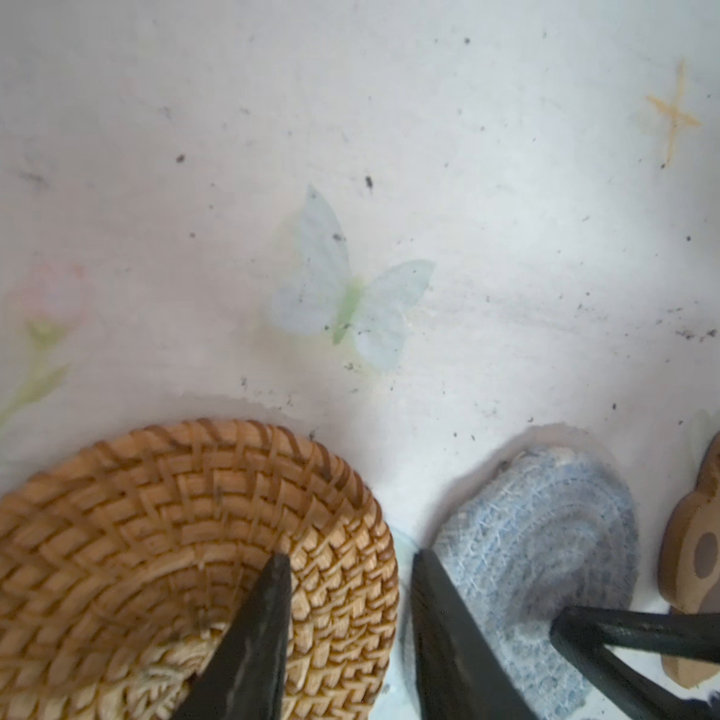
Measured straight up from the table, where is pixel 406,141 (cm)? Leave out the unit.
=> 0.0
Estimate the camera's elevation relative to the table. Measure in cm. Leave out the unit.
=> 9.3
